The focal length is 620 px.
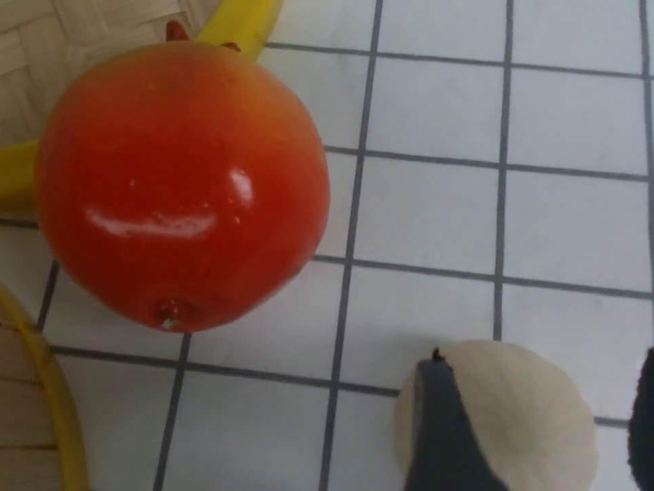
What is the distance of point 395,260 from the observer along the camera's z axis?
0.213 meters

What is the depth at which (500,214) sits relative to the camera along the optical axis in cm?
21.7

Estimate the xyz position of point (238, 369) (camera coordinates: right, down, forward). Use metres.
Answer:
(-0.029, 0.041, 0.202)

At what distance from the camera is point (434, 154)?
0.225m

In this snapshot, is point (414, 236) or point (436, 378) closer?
point (436, 378)

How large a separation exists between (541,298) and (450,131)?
6.7 centimetres

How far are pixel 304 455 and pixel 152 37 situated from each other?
14.9cm

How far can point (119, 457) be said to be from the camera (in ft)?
0.638

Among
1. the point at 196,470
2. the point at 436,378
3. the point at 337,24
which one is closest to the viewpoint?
the point at 436,378

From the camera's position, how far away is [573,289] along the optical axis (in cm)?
20.7

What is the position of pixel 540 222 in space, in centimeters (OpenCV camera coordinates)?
(7.3, -0.8, 21.6)

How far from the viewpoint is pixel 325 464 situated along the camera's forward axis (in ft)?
0.633

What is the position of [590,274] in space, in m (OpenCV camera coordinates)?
(0.087, 0.010, 0.209)

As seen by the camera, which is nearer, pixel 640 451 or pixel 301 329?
pixel 640 451

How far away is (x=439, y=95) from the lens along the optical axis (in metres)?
0.232

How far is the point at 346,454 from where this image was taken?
193 millimetres

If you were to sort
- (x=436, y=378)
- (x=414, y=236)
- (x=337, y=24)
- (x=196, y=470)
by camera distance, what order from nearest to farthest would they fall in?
(x=436, y=378) < (x=196, y=470) < (x=414, y=236) < (x=337, y=24)

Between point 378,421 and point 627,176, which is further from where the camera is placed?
point 627,176

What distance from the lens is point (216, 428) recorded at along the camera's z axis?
197 millimetres

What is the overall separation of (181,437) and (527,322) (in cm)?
11.8

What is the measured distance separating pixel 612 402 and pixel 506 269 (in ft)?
0.168
